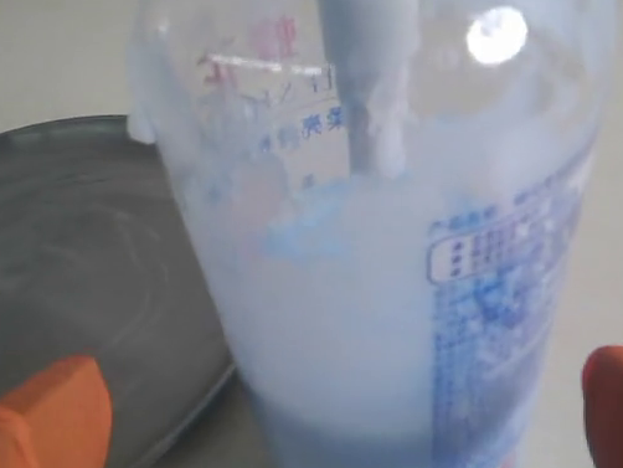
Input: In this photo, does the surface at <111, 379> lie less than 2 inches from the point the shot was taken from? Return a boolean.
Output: False
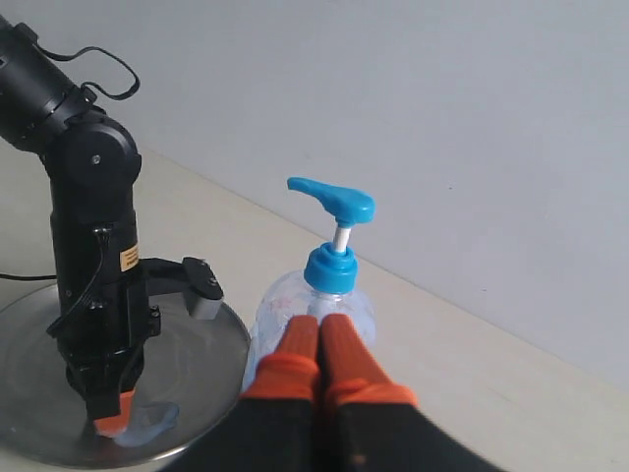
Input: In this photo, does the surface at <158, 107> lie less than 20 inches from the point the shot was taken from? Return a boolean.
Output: False
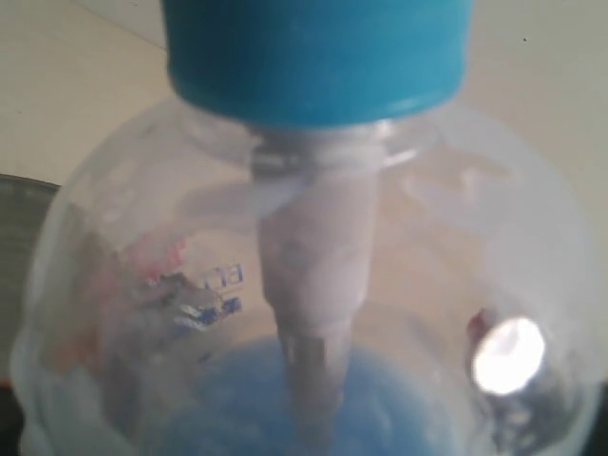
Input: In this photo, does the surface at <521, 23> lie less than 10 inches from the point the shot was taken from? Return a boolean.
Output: False
